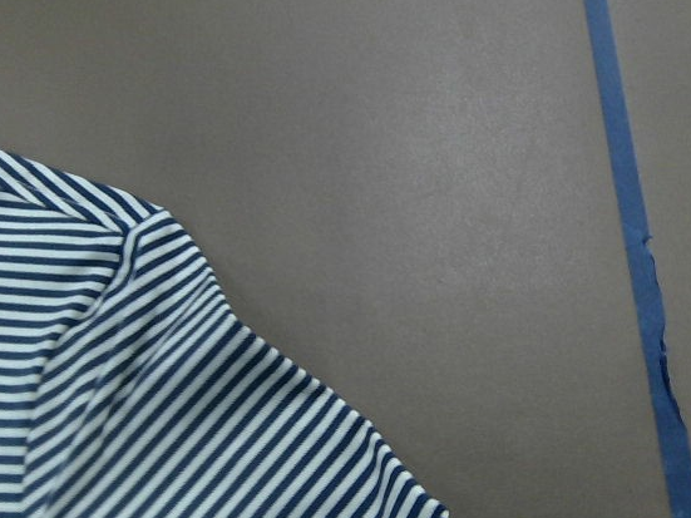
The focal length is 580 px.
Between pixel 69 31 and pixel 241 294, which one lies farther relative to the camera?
pixel 69 31

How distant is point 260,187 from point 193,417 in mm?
94

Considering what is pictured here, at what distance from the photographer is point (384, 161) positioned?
0.24 metres

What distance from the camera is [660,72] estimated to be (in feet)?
0.80

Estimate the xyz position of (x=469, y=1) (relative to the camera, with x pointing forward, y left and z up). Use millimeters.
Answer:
(264, -56, 116)

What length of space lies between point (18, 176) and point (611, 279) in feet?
0.78

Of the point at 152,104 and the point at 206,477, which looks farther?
the point at 152,104

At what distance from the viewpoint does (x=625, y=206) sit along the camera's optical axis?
0.22 meters

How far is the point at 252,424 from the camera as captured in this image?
0.655 ft

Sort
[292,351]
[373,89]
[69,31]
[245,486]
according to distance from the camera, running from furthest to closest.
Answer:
[69,31] → [373,89] → [292,351] → [245,486]

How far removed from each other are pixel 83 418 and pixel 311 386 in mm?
78

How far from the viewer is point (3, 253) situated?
0.749 feet

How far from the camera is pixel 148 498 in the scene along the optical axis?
19.2 cm

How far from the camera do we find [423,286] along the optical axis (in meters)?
0.22

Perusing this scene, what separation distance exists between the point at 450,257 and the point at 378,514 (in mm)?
96

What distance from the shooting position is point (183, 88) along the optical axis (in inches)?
10.14

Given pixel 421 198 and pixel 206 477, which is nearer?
pixel 206 477

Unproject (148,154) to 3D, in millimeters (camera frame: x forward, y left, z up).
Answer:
(247, 83, 44)

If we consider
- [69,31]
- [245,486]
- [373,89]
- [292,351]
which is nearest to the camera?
[245,486]

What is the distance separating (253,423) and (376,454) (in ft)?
0.14

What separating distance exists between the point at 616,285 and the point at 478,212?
58mm

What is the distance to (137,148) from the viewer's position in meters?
0.25

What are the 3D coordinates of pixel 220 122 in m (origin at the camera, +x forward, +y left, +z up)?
(0.250, 0.053, 0.058)
